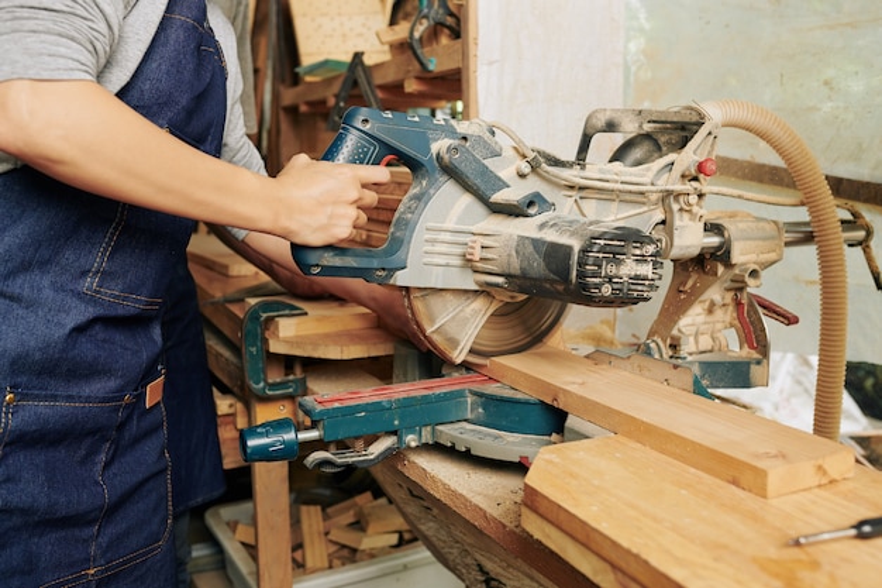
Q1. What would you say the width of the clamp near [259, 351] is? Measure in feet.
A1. 0.4 ft

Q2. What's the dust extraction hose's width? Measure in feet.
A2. 0.1 ft

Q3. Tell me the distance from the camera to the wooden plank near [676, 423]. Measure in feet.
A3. 4.3 ft

